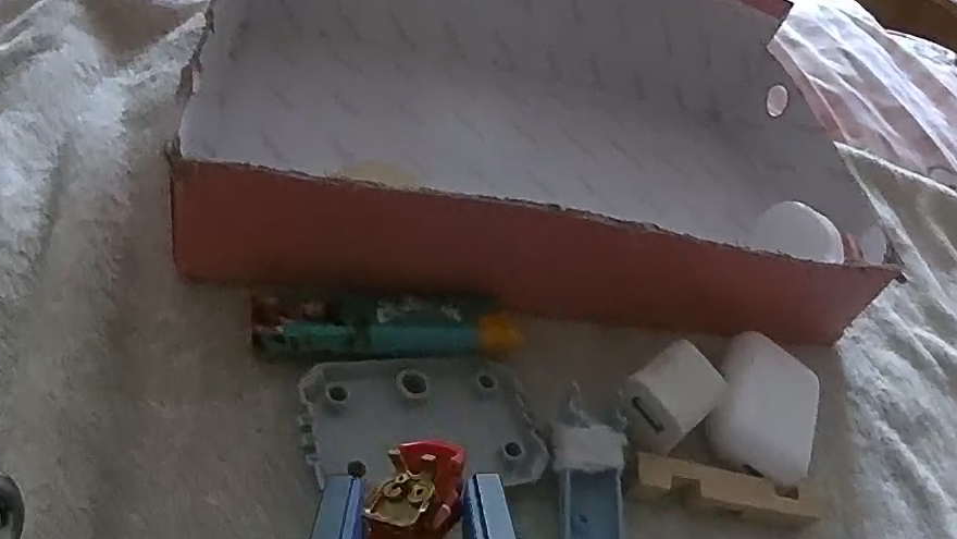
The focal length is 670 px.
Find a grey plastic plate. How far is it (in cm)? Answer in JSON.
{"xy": [360, 408], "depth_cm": 18.5}
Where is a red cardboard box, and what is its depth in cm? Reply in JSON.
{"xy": [523, 103], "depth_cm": 30.3}
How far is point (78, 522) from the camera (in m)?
0.142
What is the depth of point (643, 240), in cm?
19.1
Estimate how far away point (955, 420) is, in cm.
26.0
